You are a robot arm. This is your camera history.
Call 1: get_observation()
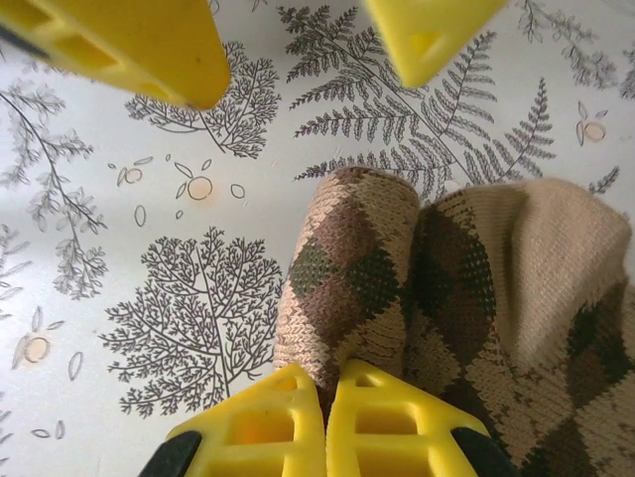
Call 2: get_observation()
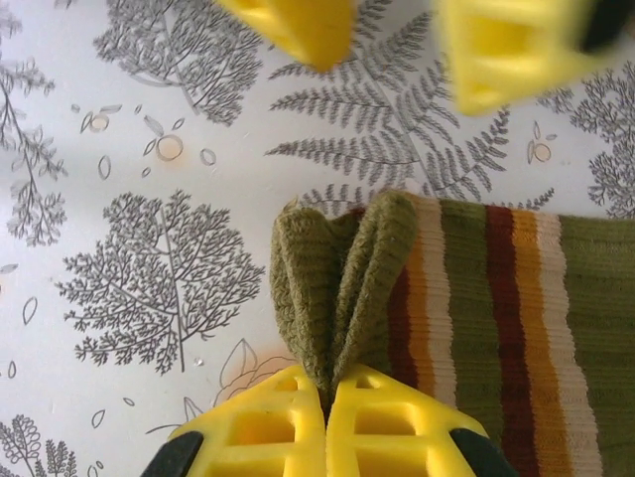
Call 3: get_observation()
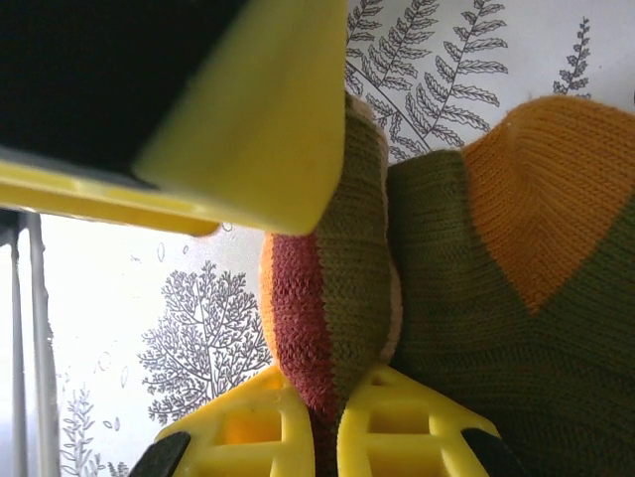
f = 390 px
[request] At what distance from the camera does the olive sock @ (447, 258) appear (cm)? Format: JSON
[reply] {"estimate_cm": 9.4}
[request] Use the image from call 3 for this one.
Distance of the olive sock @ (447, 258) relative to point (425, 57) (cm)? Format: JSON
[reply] {"estimate_cm": 6.7}
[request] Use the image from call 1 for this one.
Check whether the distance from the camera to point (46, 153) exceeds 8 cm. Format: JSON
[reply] {"estimate": true}
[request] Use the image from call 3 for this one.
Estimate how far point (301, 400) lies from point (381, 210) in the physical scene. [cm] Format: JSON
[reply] {"estimate_cm": 4.2}
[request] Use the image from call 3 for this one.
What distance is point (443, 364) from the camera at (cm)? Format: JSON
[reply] {"estimate_cm": 9.2}
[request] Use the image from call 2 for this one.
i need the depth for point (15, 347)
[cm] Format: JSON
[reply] {"estimate_cm": 11.9}
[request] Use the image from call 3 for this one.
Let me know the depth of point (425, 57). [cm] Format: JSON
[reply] {"estimate_cm": 12.0}
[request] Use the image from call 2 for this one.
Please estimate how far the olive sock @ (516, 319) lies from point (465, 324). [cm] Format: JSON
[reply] {"estimate_cm": 2.0}
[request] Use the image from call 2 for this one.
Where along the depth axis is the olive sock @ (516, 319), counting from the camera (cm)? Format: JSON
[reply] {"estimate_cm": 13.4}
